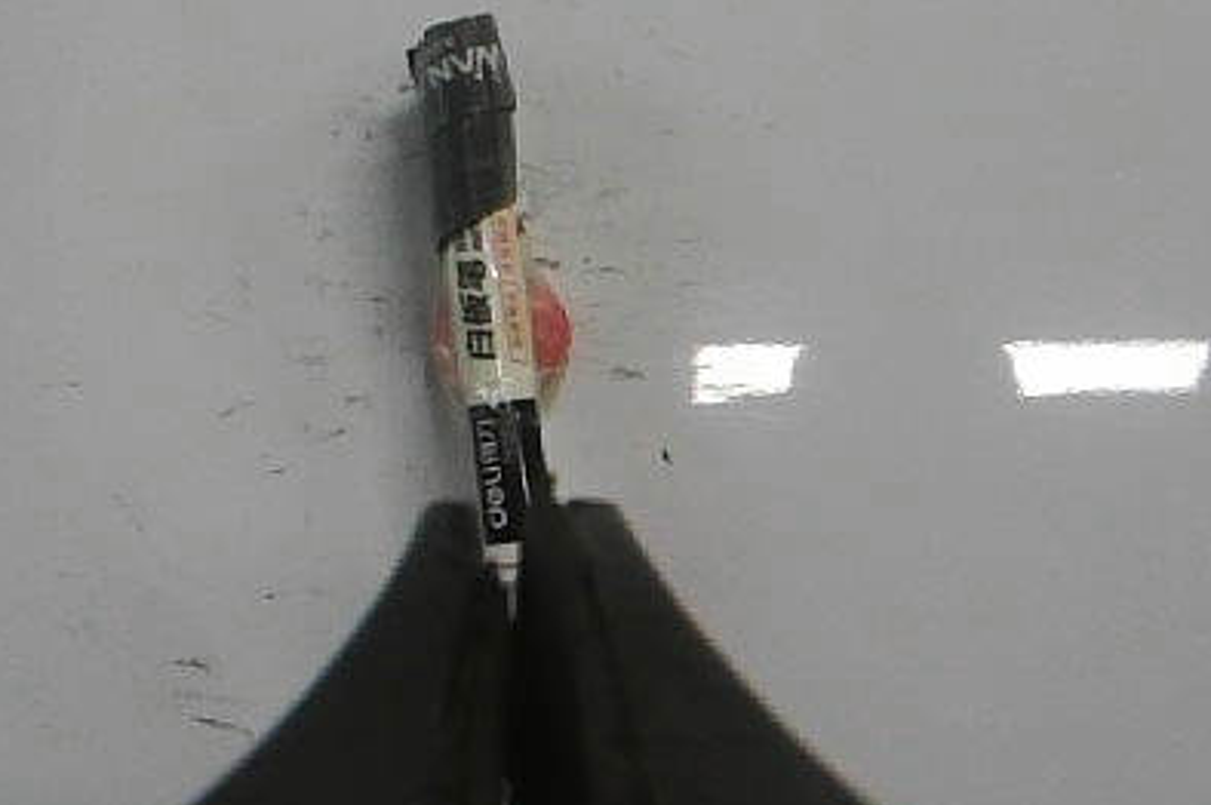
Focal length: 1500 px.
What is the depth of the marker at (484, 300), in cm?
30.4
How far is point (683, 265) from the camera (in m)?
0.330
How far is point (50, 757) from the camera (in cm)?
32.4
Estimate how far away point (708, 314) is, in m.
0.328
